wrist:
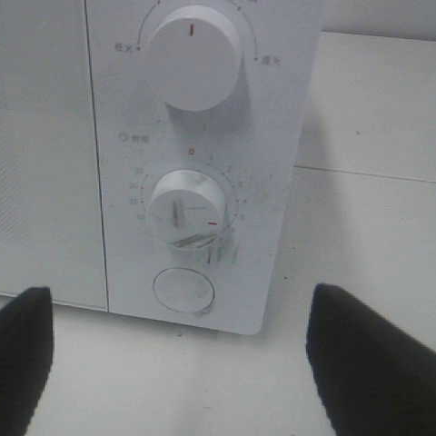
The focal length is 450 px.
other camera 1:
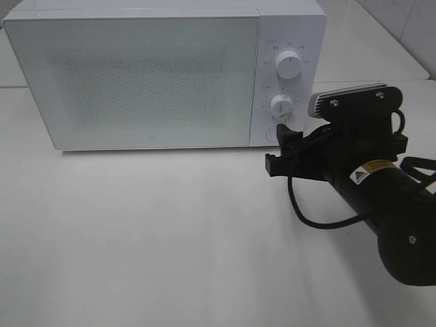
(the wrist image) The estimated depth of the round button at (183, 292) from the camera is 10.2 in.
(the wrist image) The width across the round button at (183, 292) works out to 1.4 in.
